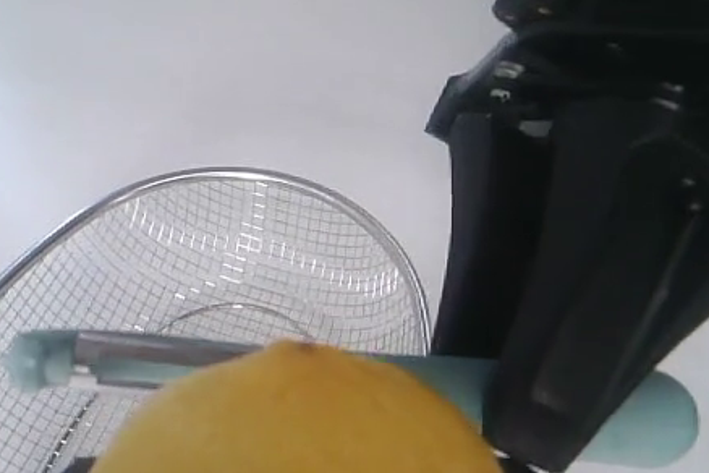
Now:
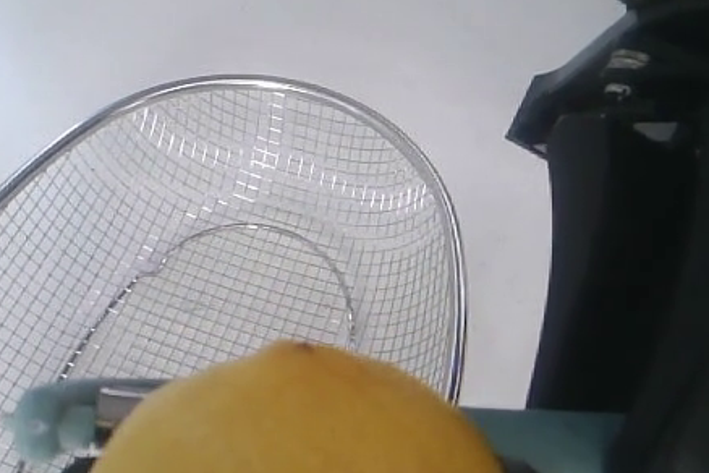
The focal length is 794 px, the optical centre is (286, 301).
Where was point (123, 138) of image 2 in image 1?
[117, 227]
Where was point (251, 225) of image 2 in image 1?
[237, 305]
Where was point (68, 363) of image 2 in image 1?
[61, 441]
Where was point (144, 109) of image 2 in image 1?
[137, 200]
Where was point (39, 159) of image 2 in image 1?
[38, 248]
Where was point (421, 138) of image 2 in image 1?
[398, 220]
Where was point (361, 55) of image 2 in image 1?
[342, 143]
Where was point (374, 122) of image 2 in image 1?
[349, 210]
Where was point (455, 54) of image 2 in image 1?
[429, 141]
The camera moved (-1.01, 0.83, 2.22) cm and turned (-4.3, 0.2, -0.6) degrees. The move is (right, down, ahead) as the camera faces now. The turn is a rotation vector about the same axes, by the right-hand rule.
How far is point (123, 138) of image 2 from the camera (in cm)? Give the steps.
Match in image 1: (117, 227)
Lens distortion: small
With the camera's turn undone = (117, 227) rotated by (4.3, -0.2, 0.6) degrees = (114, 164)
Shift in y = 164 - 138 = 26 px
Pixels from centre = 164 - 301 = -137 px
Depth = (focal length × move down - pixels from centre × move ahead) / shift = (794 × 0.83 - (-137) × 2.22) / 26 = (659.02 - (-304.14)) / 26 = 963.16 / 26 = 37.0 cm
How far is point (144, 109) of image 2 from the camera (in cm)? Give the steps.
Match in image 1: (137, 200)
Lens distortion: small
With the camera's turn undone = (137, 200) rotated by (4.3, -0.2, 0.6) degrees = (134, 137)
Shift in y = 137 - 109 = 28 px
Pixels from centre = 137 - 301 = -164 px
Depth = (focal length × move down - pixels from centre × move ahead) / shift = (794 × 0.83 - (-164) × 2.22) / 28 = (659.02 - (-364.08)) / 28 = 1023.1 / 28 = 36.5 cm
